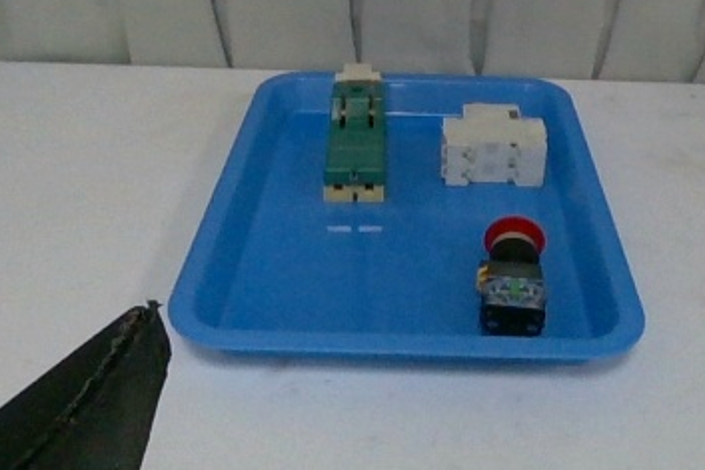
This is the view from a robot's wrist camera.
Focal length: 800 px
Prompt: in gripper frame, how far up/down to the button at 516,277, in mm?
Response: Down: 224 millimetres

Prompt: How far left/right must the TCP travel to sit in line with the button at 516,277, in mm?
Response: Right: 55 millimetres

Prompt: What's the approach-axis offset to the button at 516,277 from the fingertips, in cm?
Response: 28.1 centimetres

